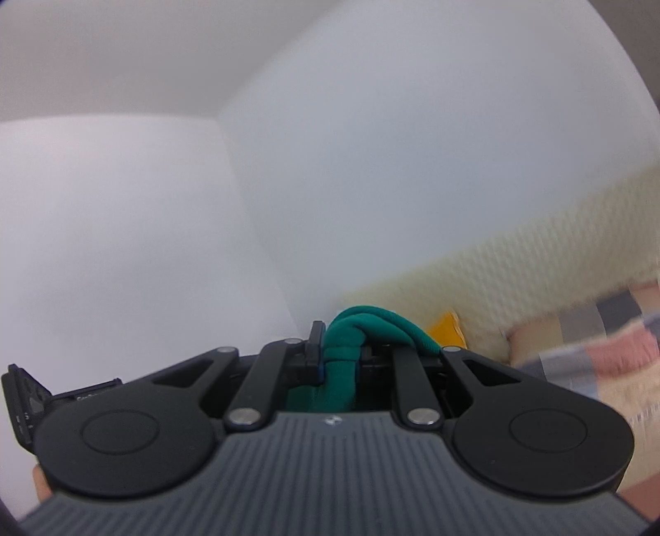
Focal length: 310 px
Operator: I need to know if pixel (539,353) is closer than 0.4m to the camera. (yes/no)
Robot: No.
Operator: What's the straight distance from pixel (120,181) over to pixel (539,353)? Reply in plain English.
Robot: Close to 2.01m.
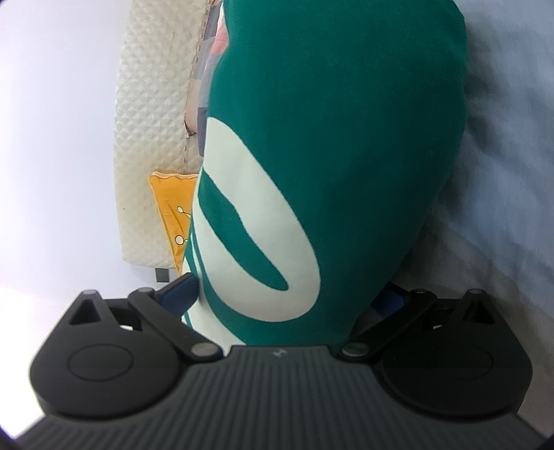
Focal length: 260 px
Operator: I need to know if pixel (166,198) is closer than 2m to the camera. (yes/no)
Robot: Yes.
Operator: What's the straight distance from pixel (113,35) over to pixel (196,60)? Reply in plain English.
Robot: Close to 0.49m.
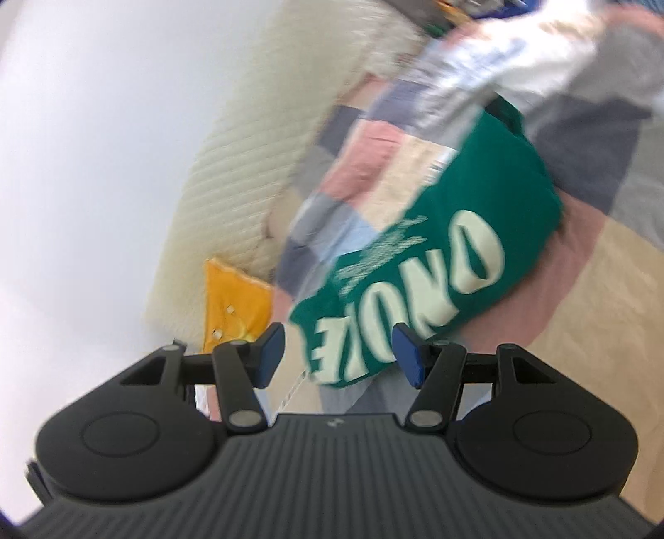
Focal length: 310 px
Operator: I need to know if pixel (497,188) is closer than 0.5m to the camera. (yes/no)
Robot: Yes.
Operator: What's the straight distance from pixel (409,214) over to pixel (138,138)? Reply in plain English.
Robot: Close to 1.18m.
